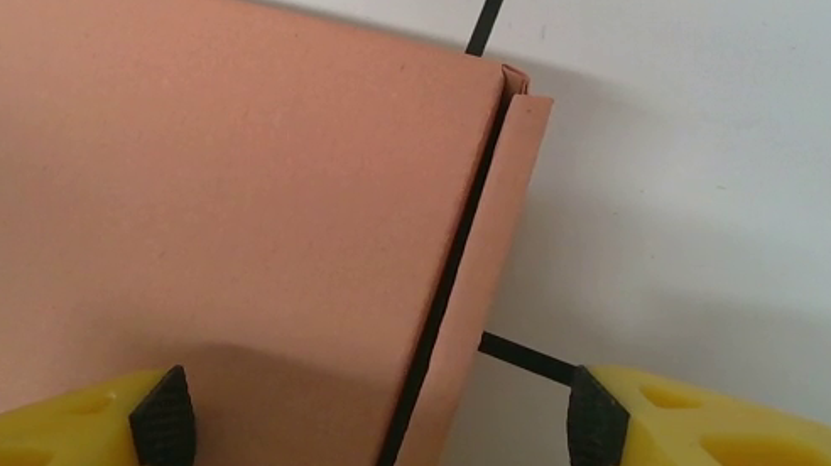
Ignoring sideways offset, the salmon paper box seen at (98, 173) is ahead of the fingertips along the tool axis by 1.2 inches.
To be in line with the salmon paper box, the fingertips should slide 1.8 inches to the left.
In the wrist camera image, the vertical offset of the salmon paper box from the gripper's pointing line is 0.8 inches up.
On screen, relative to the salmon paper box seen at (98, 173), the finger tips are lower.
